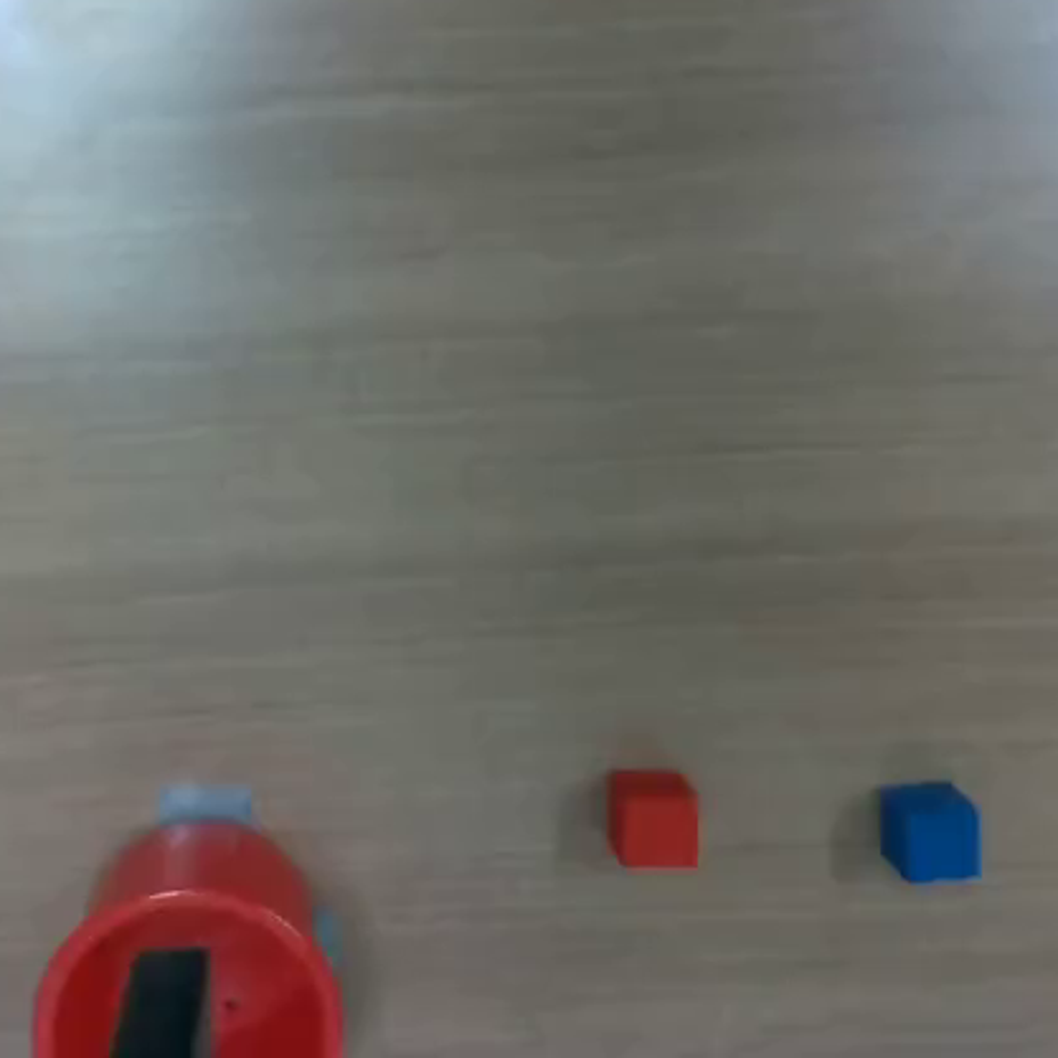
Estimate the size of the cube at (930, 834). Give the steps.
True size ≈ 3.4 cm
Edge pixels: (927, 782), (933, 880)
Size in pixels = √((933 − 927)² + (880 − 782)²) = 98 px
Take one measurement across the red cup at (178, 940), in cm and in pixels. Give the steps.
True size ≈ 7.5 cm
Edge pixels: (69, 940), (315, 940)
Size in pixels = 315 − 69 = 246 px
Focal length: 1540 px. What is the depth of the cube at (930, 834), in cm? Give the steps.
Depth = focal length × true size / size in pixels = 1540 × 3.4 / 98 = 53.4 cm
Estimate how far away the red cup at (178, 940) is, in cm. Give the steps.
Depth = focal length × true size / size in pixels = 1540 × 7.5 / 246 = 47.0 cm
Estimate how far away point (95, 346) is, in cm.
51.6
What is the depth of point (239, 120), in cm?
50.6
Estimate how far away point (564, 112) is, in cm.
51.0
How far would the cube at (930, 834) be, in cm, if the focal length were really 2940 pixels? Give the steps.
Depth = focal length × true size / size in pixels = 2940 × 3.4 / 98 = 102.0 cm
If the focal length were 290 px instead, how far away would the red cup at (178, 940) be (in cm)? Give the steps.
Depth = focal length × true size / size in pixels = 290 × 7.5 / 246 = 8.8 cm
